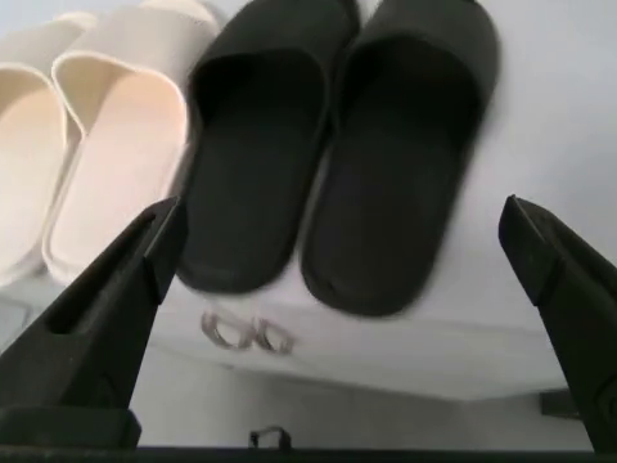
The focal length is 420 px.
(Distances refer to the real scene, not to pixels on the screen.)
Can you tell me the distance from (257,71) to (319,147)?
0.079m

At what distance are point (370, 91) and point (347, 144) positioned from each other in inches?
1.63

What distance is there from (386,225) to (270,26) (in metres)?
0.153

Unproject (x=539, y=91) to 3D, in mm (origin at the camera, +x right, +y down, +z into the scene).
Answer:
(173, -105, 311)

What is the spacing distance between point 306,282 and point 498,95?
0.204m

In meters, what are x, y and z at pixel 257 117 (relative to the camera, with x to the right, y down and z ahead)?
(-0.035, -0.079, 0.293)

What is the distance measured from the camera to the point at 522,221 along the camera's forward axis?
11.4 cm

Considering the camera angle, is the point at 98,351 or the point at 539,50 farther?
the point at 539,50

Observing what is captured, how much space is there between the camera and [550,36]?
0.334 metres

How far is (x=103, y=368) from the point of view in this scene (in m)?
0.077

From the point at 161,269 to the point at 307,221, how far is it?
174mm

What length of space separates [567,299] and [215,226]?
0.698ft

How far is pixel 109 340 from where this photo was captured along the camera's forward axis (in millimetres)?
80

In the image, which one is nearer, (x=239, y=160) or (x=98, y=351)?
(x=98, y=351)

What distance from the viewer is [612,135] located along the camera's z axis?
0.287m

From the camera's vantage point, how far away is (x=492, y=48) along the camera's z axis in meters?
0.287

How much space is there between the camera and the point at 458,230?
27.0 cm

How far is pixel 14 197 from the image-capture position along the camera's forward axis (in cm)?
30.6

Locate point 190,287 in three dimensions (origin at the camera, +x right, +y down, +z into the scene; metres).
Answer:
(-0.075, 0.036, 0.273)

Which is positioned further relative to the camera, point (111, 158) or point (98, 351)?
point (111, 158)

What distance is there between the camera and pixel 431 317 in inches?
10.34
